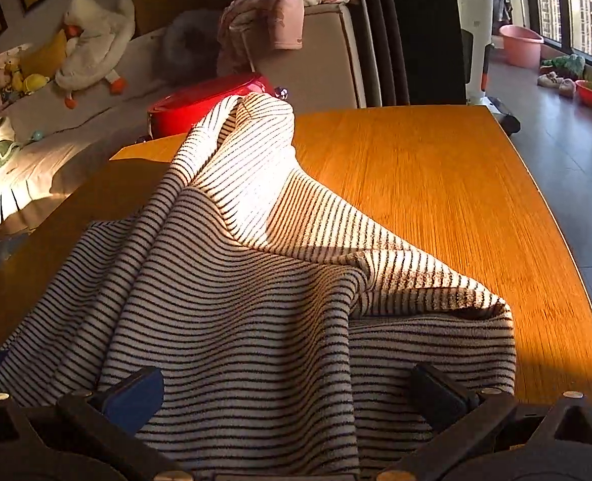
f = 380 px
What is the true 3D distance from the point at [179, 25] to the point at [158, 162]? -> They're about 110.7 centimetres apart.
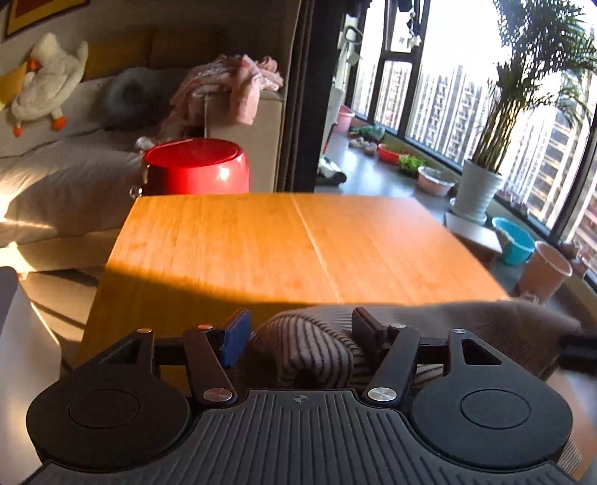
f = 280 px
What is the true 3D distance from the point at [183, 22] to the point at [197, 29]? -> They're about 9.3 centimetres apart.
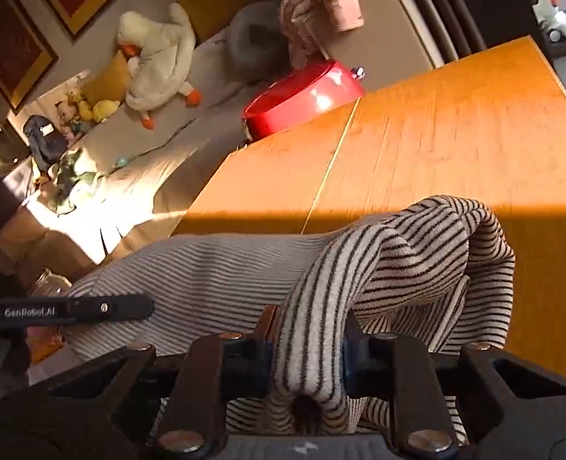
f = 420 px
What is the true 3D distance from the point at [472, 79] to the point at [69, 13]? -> They're about 230.1 centimetres apart.
